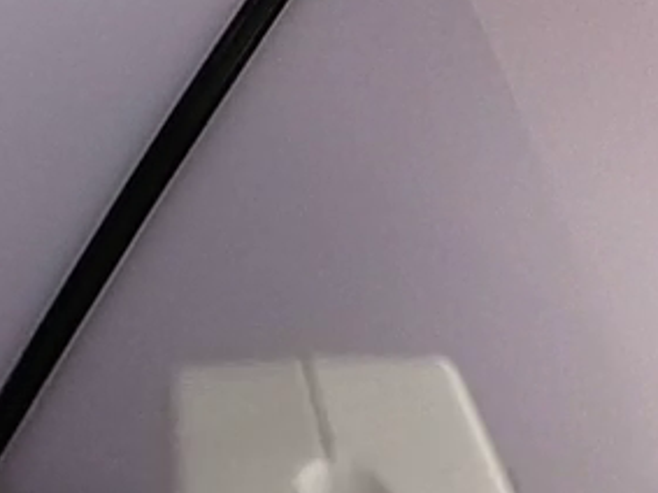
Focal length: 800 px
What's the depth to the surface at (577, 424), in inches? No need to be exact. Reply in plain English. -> Relative to the camera, the surface at (577, 424) sits at a depth of 27 inches.
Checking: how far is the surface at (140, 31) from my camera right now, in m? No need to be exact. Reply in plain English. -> Looking through the camera, the surface at (140, 31) is about 0.77 meters away.
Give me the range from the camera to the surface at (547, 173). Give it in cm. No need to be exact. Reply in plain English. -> The depth of the surface at (547, 173) is 75 centimeters.
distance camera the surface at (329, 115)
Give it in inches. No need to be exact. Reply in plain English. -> Relative to the camera, the surface at (329, 115) sits at a depth of 33 inches.
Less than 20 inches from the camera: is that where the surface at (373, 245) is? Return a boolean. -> False
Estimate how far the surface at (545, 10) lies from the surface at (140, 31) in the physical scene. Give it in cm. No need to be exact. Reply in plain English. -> The distance from the surface at (140, 31) to the surface at (545, 10) is 41 centimeters.
